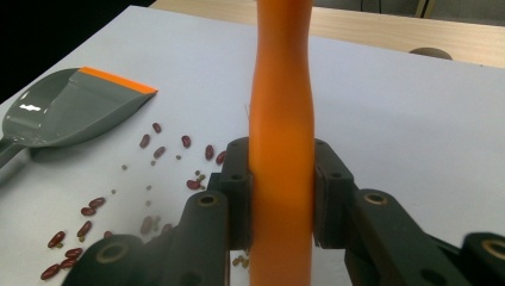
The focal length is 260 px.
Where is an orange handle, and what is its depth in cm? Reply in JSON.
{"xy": [281, 120], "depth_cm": 8.2}
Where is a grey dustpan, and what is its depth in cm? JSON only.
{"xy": [81, 100], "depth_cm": 37.3}
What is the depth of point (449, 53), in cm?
30.7
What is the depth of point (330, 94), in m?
0.283
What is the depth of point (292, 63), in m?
0.081
